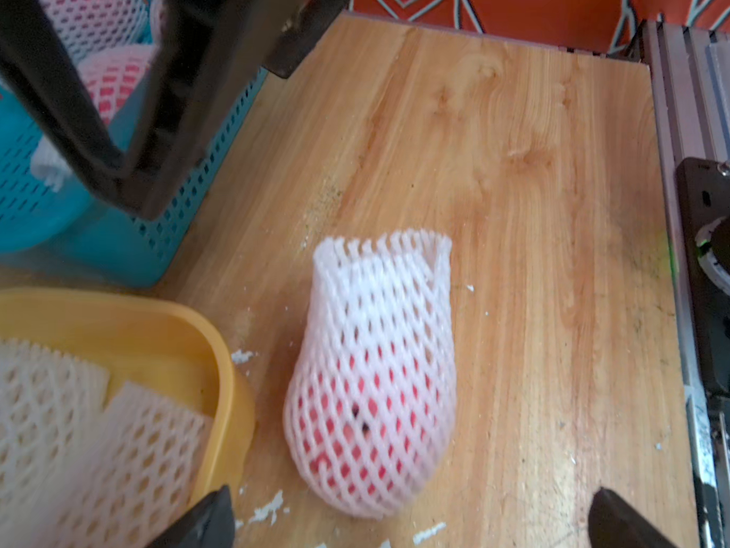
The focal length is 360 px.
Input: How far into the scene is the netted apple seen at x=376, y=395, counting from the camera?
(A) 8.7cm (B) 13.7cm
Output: B
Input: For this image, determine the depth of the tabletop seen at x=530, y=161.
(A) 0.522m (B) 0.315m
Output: B
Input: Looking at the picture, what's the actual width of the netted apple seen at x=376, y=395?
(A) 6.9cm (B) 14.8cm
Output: A
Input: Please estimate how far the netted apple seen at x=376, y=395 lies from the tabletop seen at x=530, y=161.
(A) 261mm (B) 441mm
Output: A
